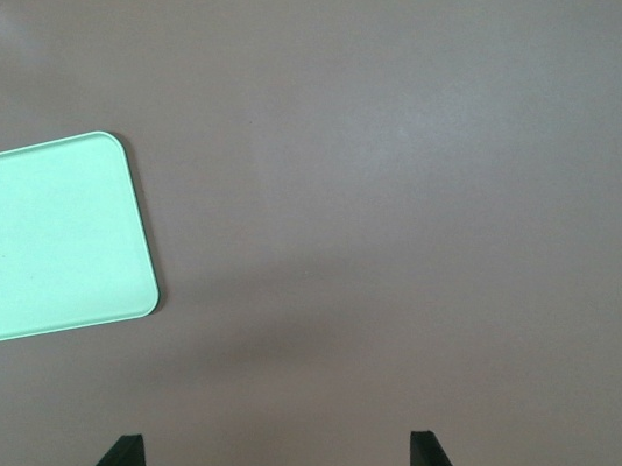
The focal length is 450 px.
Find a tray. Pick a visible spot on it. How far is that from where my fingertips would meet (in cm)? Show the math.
Where the fingertips would meet: pixel (278, 438), depth ≈ 16.4 cm
Tray: pixel (40, 244), depth ≈ 65.4 cm
Forward = object depth - fingertip depth = 65.4 - 16.4 = 49.0 cm
Right of the fingertips ≈ -38.1 cm
Down from the fingertips ≈ -10.4 cm
Distance = sqrt(forward^2 + right^2 + down^2) = sqrt(49.0^2 + (-38.1)^2 + (-10.4)^2) = 62.9 cm
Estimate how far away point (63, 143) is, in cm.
62.5
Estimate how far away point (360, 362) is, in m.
0.649
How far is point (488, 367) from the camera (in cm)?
63.4
